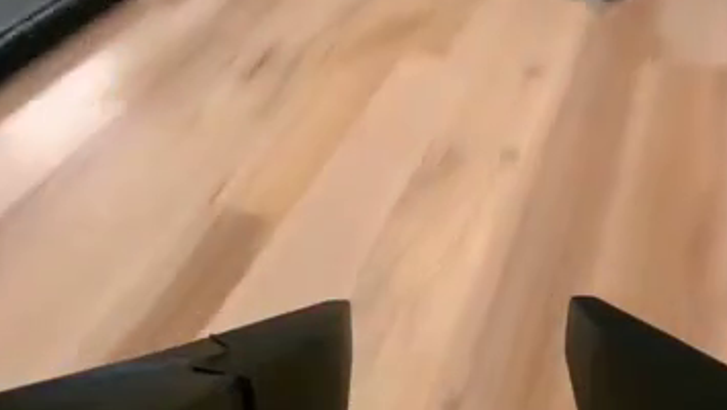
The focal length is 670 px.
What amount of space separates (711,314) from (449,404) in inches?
4.15

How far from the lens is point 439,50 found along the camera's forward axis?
0.397m

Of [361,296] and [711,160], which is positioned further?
[711,160]

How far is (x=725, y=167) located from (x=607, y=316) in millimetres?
245

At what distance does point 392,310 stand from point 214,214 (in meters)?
0.101

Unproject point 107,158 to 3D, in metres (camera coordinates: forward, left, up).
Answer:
(0.349, 0.132, 0.024)

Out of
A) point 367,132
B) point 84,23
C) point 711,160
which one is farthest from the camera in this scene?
point 84,23

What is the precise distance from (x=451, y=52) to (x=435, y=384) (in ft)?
0.738

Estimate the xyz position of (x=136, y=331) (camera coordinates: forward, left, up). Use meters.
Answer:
(0.263, 0.089, -0.049)

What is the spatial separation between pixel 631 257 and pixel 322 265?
0.417 ft

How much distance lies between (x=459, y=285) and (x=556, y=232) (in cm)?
5.0

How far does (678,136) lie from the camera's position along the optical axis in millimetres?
317

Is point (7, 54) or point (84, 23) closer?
point (7, 54)

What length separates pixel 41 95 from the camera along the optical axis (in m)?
0.400

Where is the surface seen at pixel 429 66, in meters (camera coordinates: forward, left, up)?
(0.384, -0.038, 0.080)

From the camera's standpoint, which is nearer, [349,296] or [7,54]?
[349,296]

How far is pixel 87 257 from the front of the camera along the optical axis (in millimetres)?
296

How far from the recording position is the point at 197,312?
0.267 m

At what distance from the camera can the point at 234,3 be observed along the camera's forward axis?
47.0 cm

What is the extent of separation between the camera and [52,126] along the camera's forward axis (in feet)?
1.231

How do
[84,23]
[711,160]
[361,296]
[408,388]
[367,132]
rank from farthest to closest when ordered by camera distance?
1. [84,23]
2. [367,132]
3. [711,160]
4. [361,296]
5. [408,388]

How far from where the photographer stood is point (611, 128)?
32.6cm

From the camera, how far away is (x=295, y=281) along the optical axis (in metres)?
0.273
